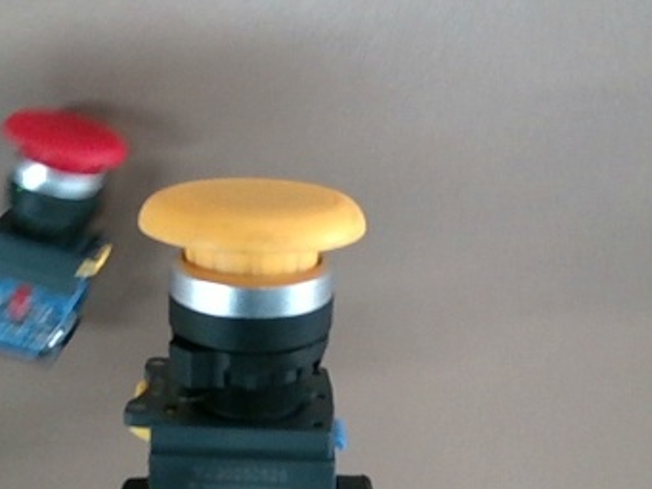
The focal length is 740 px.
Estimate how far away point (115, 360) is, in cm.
28.3
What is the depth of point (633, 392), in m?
0.298
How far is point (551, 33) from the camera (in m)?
0.256
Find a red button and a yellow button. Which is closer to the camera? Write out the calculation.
Red button: at (58, 138), depth ≈ 23.3 cm
Yellow button: at (262, 228), depth ≈ 12.7 cm
Depths: 12.7 < 23.3
Closer to the camera: yellow button
